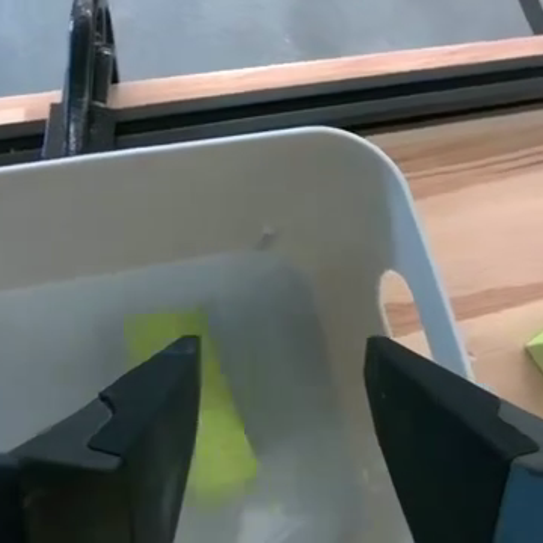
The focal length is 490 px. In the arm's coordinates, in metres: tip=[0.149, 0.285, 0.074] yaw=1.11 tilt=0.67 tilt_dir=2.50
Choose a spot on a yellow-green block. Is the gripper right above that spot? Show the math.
Yellow-green block: pixel (211, 411)
Going straight down, the gripper lands at: (244, 391)
Gap right in the image ≈ -0.013 m
Gap up in the image ≈ -0.008 m
Image right, in the arm's axes = (cos(yaw), sin(yaw)) = (cos(1.11), sin(1.11)) = (0.445, 0.896)
Image up, in the arm's axes = (-sin(yaw), cos(yaw)) = (-0.896, 0.445)
Move = gap right × image right + gap up × image up = -0.013 × (0.445, 0.896) + (-0.008) × (-0.896, 0.445) = (0.001, -0.015) m
Target = tip + move = (0.149, 0.285) + (0.001, -0.015) = (0.150, 0.270) m
Length of the move = √(0.001² + (-0.015)²) = 0.015 m
Lined up (within 0.02 m)? 0.015 < 0.02, so yes
